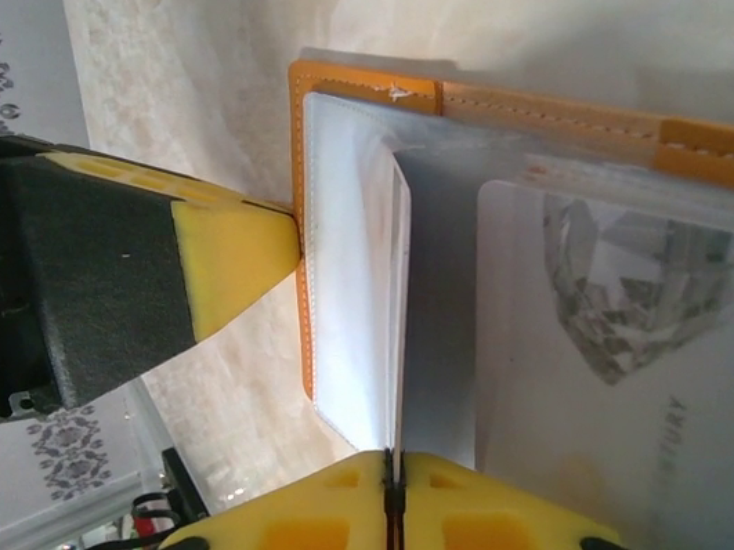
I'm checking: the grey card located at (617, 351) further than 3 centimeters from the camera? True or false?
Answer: True.
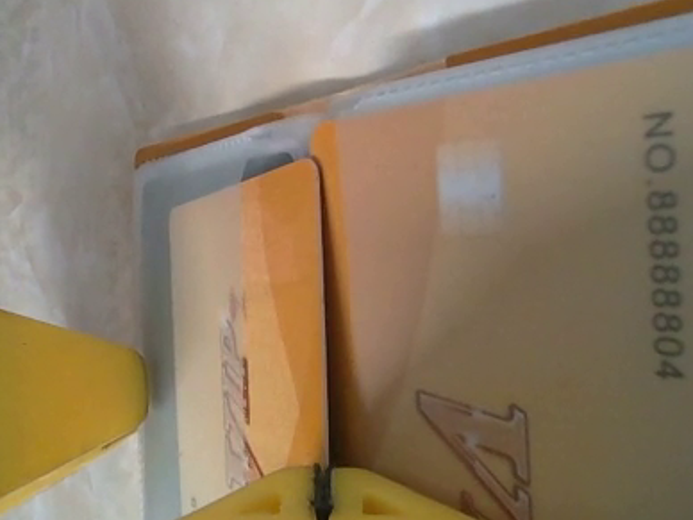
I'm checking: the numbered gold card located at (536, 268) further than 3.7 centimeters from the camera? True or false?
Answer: True.
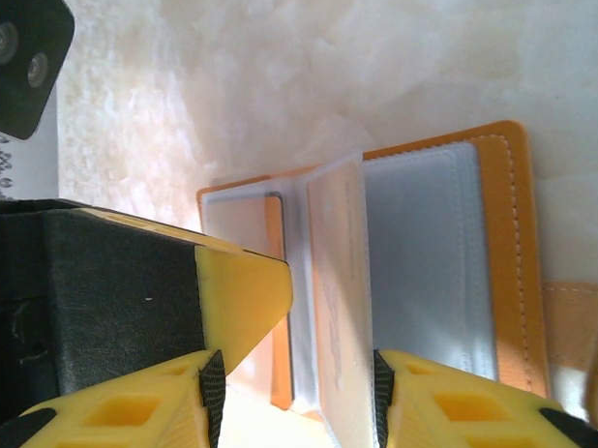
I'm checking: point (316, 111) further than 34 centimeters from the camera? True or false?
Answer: False.
